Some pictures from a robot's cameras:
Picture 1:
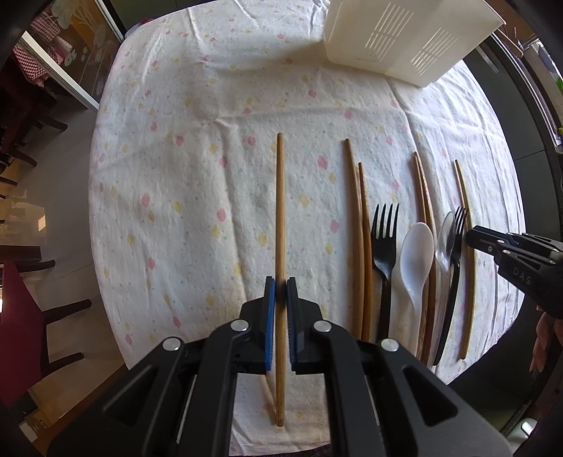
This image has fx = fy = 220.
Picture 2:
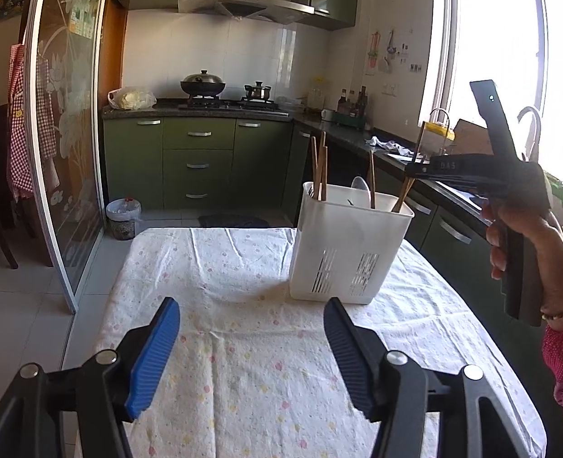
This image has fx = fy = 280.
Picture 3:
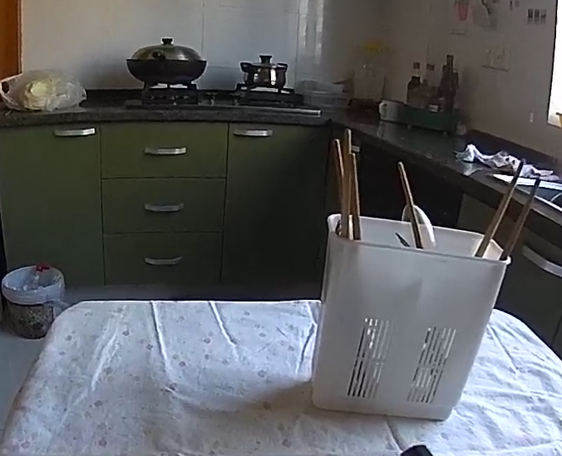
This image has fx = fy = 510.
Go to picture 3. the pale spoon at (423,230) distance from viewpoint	425 mm
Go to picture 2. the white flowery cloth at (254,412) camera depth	236 mm
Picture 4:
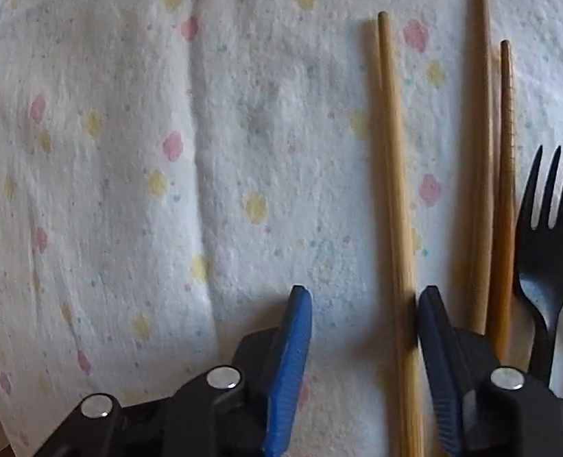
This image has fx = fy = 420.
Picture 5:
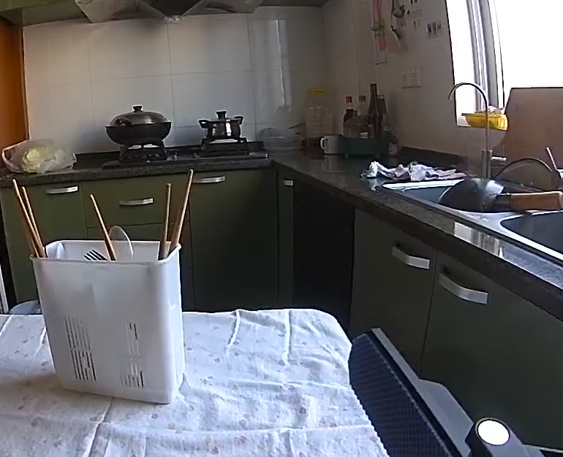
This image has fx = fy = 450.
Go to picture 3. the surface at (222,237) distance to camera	2052 mm
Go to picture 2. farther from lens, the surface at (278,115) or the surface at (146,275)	The surface at (278,115)
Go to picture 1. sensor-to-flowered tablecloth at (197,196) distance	152 mm
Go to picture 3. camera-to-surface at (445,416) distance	425 mm
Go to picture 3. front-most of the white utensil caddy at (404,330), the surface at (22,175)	The white utensil caddy at (404,330)
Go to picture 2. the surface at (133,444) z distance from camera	172 mm
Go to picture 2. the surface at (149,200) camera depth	1809 mm
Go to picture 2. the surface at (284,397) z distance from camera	258 mm
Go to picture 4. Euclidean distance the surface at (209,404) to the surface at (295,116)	88 mm
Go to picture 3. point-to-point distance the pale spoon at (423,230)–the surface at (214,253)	1690 mm
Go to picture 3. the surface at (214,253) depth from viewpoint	2066 mm
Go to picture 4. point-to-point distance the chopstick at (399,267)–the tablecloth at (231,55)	87 mm
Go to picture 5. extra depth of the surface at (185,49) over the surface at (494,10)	935 mm
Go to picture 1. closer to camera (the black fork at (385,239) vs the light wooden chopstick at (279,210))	The light wooden chopstick
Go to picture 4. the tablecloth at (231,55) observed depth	130 mm
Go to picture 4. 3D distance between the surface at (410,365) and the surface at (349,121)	81 mm
